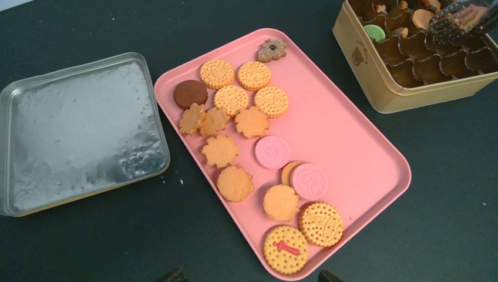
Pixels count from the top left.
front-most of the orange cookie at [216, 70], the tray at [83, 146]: tray
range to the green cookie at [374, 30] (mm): 368
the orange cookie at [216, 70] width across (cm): 4.7
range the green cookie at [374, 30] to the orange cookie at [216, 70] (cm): 23.5
